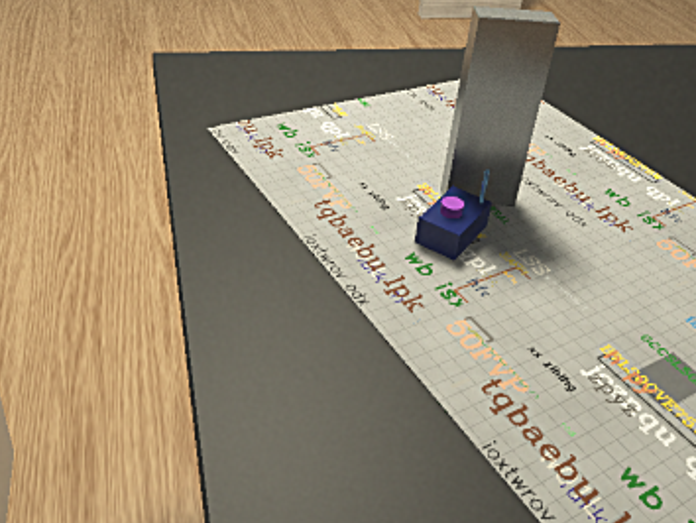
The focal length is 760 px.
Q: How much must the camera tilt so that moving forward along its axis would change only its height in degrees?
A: 51
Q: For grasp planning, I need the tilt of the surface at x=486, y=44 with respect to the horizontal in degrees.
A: 90
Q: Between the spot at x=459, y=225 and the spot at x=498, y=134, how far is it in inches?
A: 4
